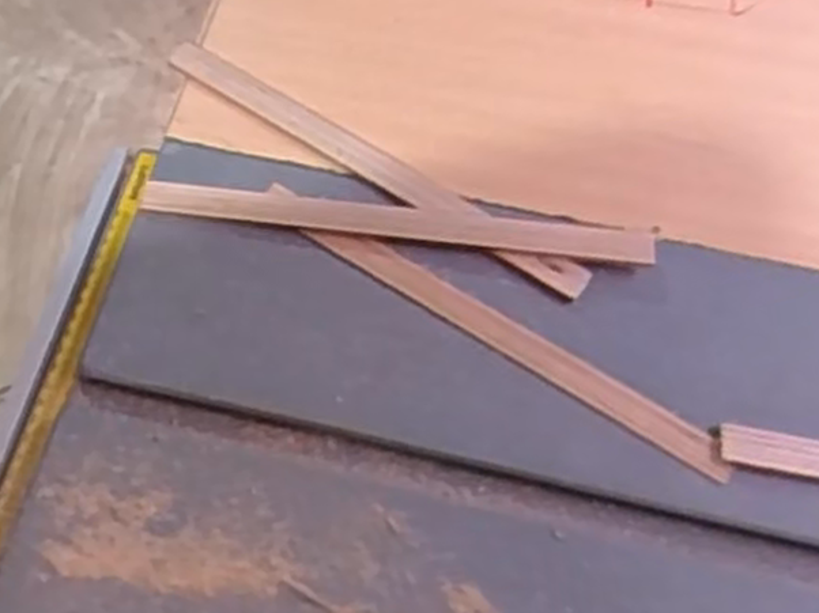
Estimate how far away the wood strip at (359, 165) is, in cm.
62.7
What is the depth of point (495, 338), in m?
0.57
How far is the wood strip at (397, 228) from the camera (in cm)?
60.3
